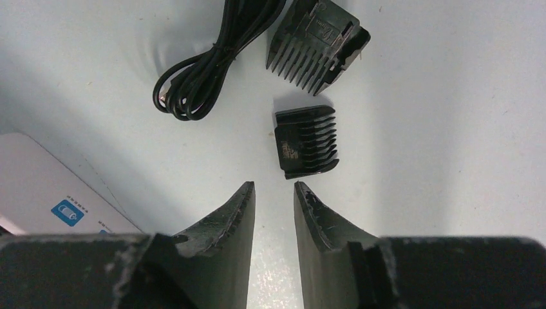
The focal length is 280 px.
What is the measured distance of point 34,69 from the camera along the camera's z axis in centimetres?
17.1

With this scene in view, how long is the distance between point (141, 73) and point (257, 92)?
0.076 meters

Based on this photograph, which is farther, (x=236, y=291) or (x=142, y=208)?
(x=142, y=208)

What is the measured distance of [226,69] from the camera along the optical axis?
0.170 metres

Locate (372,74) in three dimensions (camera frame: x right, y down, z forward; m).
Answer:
(0.068, -0.057, 0.194)

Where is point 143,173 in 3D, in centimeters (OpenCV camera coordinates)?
(-9.6, 1.3, 20.1)

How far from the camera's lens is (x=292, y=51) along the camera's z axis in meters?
0.177

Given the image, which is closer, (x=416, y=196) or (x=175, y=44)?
(x=175, y=44)

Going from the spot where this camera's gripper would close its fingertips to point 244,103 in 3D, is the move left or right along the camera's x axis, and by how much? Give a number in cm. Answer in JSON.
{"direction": "left", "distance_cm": 2.1}

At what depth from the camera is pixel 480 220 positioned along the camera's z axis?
0.814 ft

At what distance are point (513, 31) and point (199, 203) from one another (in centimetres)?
26.0

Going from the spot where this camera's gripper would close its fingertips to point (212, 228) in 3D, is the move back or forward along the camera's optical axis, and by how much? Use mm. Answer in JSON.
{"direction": "back", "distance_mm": 66}

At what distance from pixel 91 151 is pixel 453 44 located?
0.868 ft

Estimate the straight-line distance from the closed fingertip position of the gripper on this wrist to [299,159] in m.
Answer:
0.054

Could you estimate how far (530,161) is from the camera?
232 mm

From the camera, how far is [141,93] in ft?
0.599

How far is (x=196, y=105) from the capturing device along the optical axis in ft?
0.561

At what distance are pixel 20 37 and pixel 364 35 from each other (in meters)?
0.206

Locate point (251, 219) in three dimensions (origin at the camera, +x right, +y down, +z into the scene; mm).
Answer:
(-10, 28, 120)

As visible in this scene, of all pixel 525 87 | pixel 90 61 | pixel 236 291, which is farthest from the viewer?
pixel 525 87

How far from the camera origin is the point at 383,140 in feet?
0.695

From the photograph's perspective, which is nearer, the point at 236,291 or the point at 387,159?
the point at 236,291

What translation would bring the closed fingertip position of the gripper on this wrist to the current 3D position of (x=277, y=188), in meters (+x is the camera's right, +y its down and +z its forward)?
(0.002, 0.008, 0.067)

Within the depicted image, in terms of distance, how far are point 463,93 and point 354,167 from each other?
0.097 metres

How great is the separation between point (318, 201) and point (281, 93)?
0.338 ft

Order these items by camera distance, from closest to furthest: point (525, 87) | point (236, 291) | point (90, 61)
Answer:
point (236, 291) < point (90, 61) < point (525, 87)

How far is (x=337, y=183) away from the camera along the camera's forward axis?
0.723 ft
